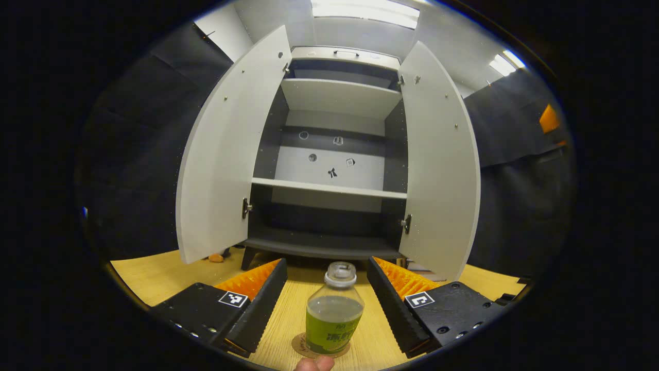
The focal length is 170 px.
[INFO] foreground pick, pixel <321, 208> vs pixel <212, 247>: pixel <212, 247>
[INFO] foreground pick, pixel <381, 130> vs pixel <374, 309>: pixel <374, 309>
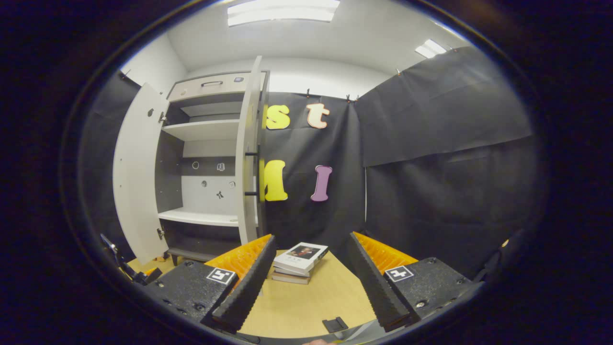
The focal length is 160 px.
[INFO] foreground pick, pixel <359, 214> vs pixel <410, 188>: pixel <410, 188>
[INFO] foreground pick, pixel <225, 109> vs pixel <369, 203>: pixel <225, 109>
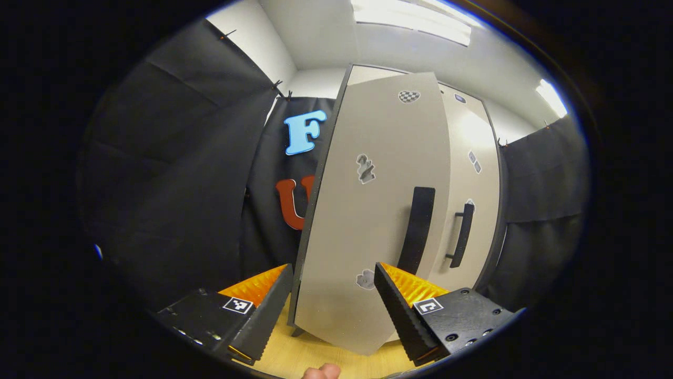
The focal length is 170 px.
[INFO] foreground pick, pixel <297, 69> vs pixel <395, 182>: pixel <395, 182>
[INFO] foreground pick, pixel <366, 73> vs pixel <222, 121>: pixel <366, 73>
